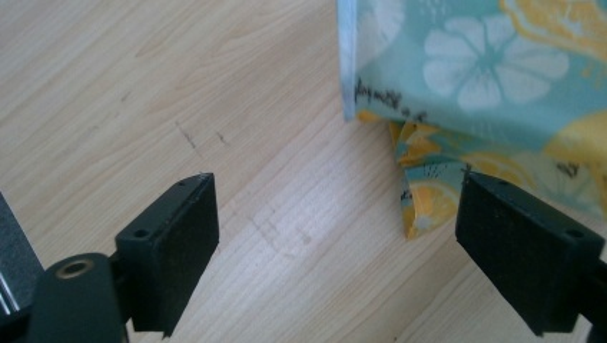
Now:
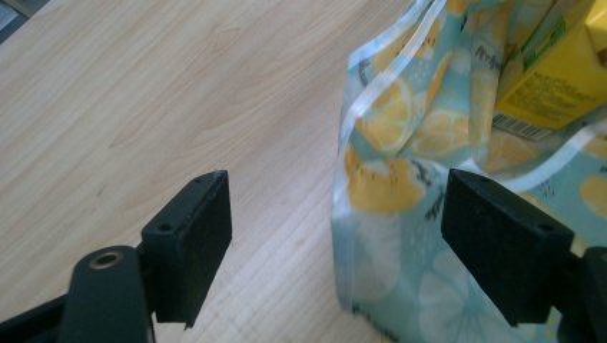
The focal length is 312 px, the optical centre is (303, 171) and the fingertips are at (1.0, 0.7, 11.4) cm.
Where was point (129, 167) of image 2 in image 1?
[154, 75]
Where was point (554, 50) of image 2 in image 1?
out of view
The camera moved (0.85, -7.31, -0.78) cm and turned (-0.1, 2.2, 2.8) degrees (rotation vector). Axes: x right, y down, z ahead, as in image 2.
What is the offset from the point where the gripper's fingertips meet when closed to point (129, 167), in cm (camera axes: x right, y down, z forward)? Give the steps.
Match in image 1: (154, 75)
Lens distortion: small
With the camera's turn undone = (154, 75) rotated by (0.1, -2.2, -2.8) degrees = (134, 80)
Shift in y = 80 − 167 = -87 px
Pixels from centre = 80 − 171 = -91 px
Depth = (focal length × move down − pixels from centre × move ahead) ÷ shift = (312 × (-7.31) − (-91) × (-0.78)) ÷ (-87) = (-2280.72 − 70.98) ÷ (-87) = -2351.7 ÷ (-87) = 27.0 cm
Right of the camera = (x − centre x) × depth ÷ focal length = (129 − 303) × 27.0 ÷ 312 = -15.1 cm
Down from the camera = (y − centre y) × depth ÷ focal length = (167 − 171) × 27.0 ÷ 312 = -0.3 cm
Offset = (right, down, depth) − fingertips = (-15.1, -0.3, 27.0) − (1.0, 0.7, 11.4) = (-16.1, -1.0, 15.6) cm
Between the fingers? no
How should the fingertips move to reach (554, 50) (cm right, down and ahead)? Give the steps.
Match in image 1: out of view, so can't triangulate
Estimated depth ≈ 15.0 cm
Right of the camera ≈ 12.2 cm
Down from the camera ≈ -5.9 cm
Offset = (right, down, depth) − fingertips = (12.2, -5.9, 15.0) − (1.0, 0.7, 11.4) = (11.2, -6.6, 3.6) cm
Between the fingers? no
